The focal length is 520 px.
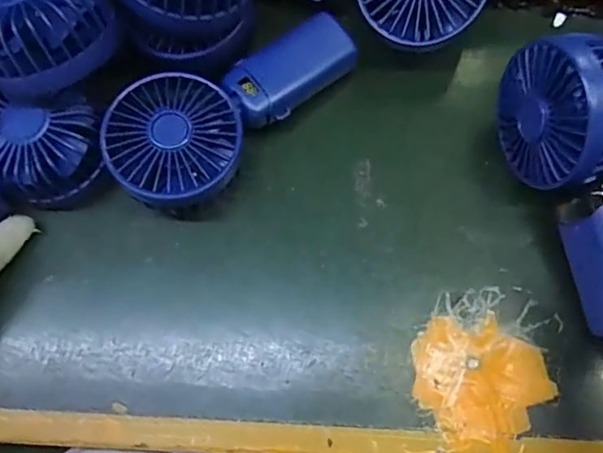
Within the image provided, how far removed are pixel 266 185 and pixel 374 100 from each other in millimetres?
107

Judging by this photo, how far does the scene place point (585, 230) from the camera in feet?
1.027

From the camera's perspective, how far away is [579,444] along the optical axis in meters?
0.310

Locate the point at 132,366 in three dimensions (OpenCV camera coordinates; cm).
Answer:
(-11.0, 9.1, 33.2)

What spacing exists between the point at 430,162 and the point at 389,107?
0.053 m

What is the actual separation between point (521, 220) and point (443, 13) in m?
0.147

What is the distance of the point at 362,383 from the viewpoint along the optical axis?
32.7cm

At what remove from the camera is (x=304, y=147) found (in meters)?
0.379

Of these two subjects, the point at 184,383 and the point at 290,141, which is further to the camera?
the point at 290,141

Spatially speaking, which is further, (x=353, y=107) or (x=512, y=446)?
(x=353, y=107)

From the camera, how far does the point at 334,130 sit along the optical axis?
0.385 metres

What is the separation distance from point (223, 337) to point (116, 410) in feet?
0.264

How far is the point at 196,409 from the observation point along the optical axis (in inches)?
12.82

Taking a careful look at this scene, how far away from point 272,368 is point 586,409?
20.4 centimetres

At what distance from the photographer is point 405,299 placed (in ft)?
1.120

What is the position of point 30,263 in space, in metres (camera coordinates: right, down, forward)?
(-0.183, 0.025, 0.354)

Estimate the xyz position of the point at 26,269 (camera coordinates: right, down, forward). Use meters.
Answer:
(-0.185, 0.030, 0.352)

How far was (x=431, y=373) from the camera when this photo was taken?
0.326m

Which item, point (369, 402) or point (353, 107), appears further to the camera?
point (353, 107)

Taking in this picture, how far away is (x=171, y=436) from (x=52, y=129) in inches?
8.07

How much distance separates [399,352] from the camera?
33.1 cm
